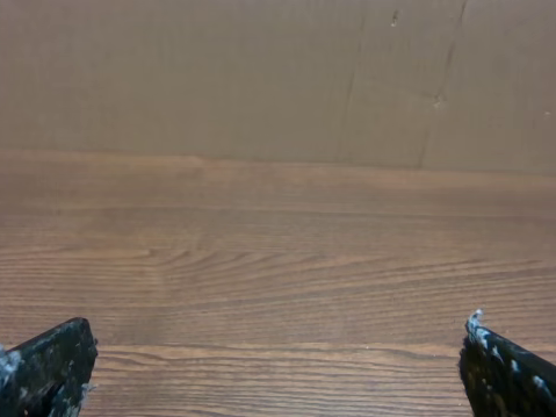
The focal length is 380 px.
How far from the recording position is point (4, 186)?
0.484 metres

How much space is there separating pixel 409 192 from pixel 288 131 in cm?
21.1

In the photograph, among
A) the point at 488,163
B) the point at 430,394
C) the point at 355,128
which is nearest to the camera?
the point at 430,394

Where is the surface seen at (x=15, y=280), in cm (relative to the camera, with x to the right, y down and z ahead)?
(-23.7, 6.5, 34.1)

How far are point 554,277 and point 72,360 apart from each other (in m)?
0.479

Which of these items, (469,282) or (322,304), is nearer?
(322,304)

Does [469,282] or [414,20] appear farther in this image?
[414,20]

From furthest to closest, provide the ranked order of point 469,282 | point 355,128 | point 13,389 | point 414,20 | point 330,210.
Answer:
point 355,128 → point 414,20 → point 330,210 → point 469,282 → point 13,389

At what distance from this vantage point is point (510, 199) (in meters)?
0.574

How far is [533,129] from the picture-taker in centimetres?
63.2

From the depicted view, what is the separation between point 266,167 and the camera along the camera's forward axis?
600 millimetres

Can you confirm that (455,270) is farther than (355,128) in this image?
No

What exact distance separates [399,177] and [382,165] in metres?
0.047

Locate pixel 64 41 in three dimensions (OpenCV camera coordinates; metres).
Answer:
(-0.298, -0.233, 0.526)

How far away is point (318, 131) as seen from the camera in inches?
24.10

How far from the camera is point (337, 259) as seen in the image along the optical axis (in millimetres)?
407

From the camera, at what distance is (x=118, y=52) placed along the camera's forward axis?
0.537m

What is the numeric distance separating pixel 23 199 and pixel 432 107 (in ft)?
1.960

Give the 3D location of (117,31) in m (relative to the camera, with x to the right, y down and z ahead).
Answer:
(-0.222, -0.245, 0.523)

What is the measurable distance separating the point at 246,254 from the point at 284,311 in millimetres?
88

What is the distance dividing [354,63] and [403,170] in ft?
0.641

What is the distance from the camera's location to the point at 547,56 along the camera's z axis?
22.59 inches

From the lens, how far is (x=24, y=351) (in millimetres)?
73
